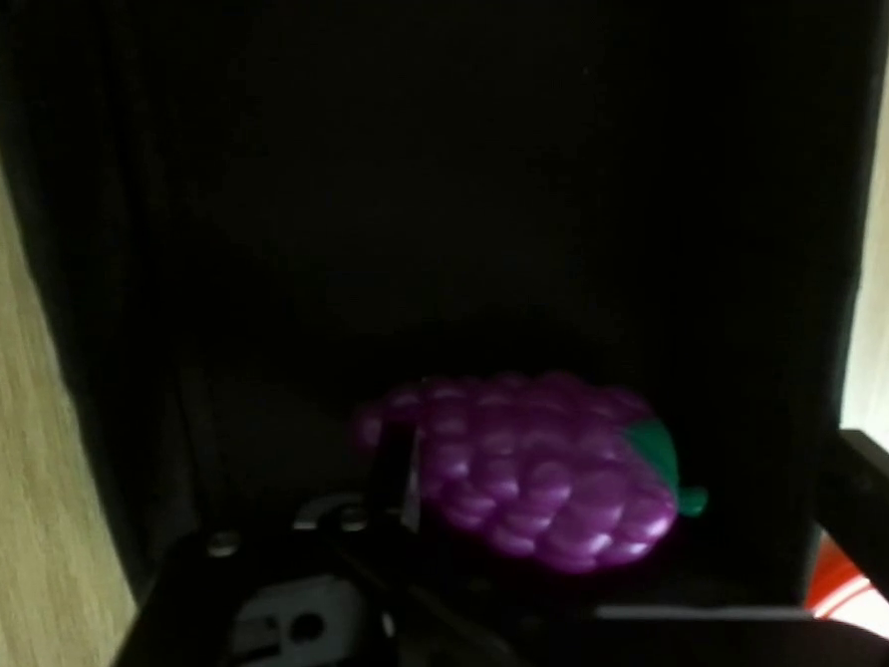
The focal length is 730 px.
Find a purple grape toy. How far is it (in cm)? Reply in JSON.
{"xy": [545, 462], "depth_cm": 16.2}
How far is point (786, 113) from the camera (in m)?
0.153
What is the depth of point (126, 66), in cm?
15.2
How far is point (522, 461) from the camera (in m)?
0.162
